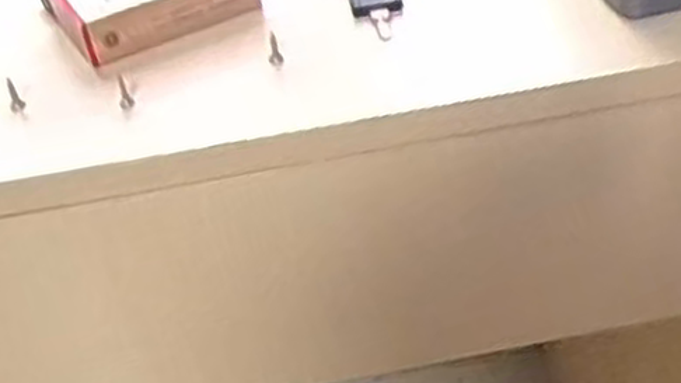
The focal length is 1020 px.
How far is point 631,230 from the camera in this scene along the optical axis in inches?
18.93

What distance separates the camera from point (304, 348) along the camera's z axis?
1.651 feet

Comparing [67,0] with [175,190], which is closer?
[175,190]

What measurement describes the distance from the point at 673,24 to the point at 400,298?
0.184m

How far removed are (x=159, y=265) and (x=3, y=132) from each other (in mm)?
89

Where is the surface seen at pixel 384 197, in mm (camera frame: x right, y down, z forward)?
(20, 3, 463)

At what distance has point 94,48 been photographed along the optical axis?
0.475 metres

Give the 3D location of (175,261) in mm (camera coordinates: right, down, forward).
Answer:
(-73, 31, 458)

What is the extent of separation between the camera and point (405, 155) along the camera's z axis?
450mm

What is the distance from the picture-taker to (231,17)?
502 millimetres

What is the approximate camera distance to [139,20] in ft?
1.585

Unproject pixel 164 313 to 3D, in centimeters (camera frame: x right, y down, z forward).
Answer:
(-8.0, 5.5, 47.1)

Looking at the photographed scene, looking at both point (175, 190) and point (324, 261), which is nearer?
point (175, 190)

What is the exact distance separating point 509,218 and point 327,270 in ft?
0.296

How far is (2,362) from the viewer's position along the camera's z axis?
0.487m

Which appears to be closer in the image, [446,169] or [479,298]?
[446,169]

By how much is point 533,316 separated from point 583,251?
46 millimetres

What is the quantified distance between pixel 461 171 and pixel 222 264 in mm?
116

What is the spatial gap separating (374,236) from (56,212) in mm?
142

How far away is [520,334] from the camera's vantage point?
520 mm

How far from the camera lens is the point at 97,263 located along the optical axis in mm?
449
